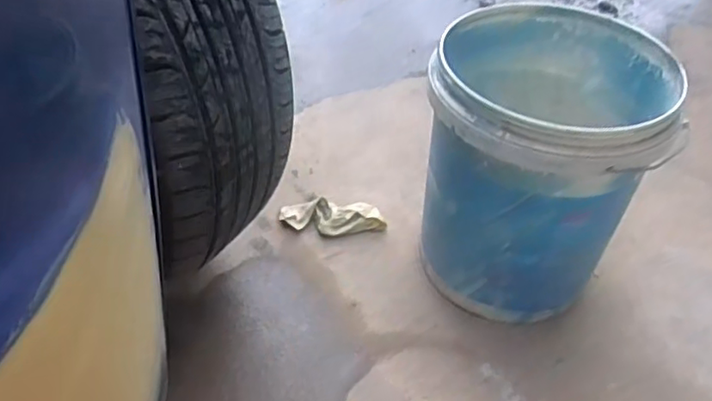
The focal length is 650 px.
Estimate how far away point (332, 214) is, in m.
1.082
